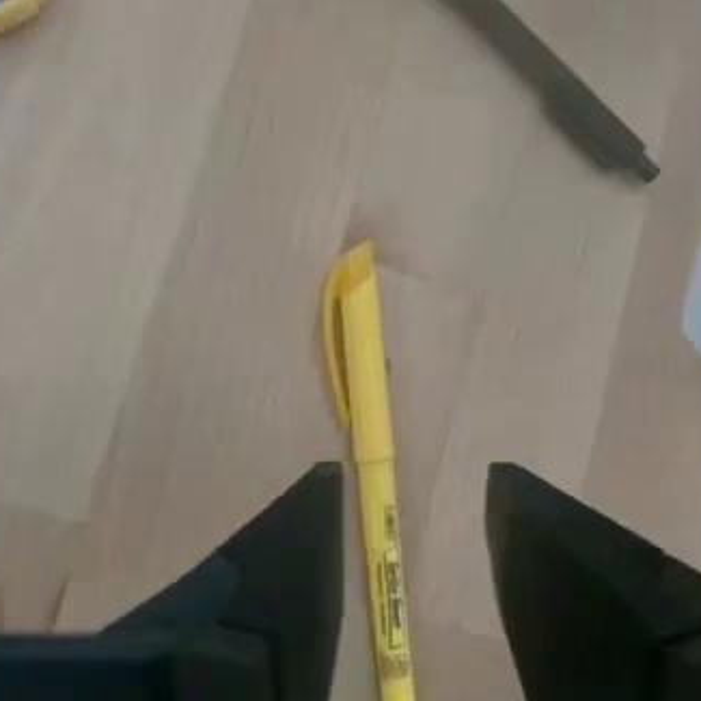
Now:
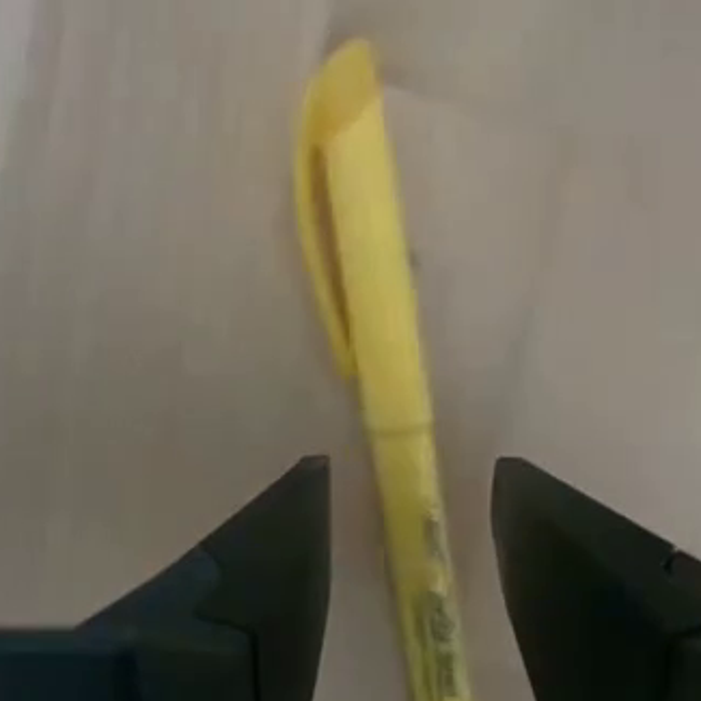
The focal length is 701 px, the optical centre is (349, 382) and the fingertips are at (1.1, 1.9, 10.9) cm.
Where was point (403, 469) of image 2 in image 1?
[374, 484]
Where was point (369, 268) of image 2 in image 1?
[363, 366]
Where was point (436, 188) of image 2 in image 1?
[404, 324]
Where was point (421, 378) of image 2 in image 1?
[388, 430]
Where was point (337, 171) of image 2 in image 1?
[348, 312]
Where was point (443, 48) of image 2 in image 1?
[413, 246]
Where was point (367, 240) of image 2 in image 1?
[362, 349]
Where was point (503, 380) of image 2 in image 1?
[438, 436]
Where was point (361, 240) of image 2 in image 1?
[358, 349]
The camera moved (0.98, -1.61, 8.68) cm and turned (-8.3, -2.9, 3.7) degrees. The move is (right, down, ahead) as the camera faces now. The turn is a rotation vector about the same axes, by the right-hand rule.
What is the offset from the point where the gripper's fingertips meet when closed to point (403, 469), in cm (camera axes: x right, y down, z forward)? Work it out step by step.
In image 1: (374, 484)
Lens distortion: small
With the camera's turn undone = (374, 484) rotated by (8.3, 2.9, -3.7) degrees = (412, 379)
Shift in y = 379 - 469 = -90 px
Pixels from centre = 379 - 382 = -3 px
Depth = (focal length × move down - pixels from centre × move ahead) / shift = (701 × (-1.61) - (-3) × 8.68) / (-90) = (-1128.61 - (-26.04)) / (-90) = -1102.57 / (-90) = 12.3 cm
Right of the camera = (x - centre x) × depth / focal length = (403 - 349) × 12.3 / 701 = 0.9 cm
Down from the camera = (y - centre y) × depth / focal length = (469 - 382) × 12.3 / 701 = 1.5 cm
From the fingertips = (right, down, depth) - fingertips = (0.9, 1.5, 12.3) - (1.1, 1.9, 10.9) = (-0.2, -0.4, 1.4) cm
If I closed now, would that point be between the fingertips? maybe
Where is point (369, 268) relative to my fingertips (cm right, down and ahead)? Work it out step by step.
In image 1: (363, 366)
Lens distortion: small, but the parallax is too slight for a reliable depth
Estimated depth ≈ 11.2 cm
Right of the camera = (x - centre x) × depth / focal length = (369 - 349) × 11.2 / 701 = 0.3 cm
Down from the camera = (y - centre y) × depth / focal length = (268 - 382) × 11.2 / 701 = -1.8 cm
From the fingertips = (right, down, depth) - fingertips = (0.3, -1.8, 11.2) - (1.1, 1.9, 10.9) = (-0.8, -3.7, 0.3) cm
If I closed now, would that point be between the fingertips? no
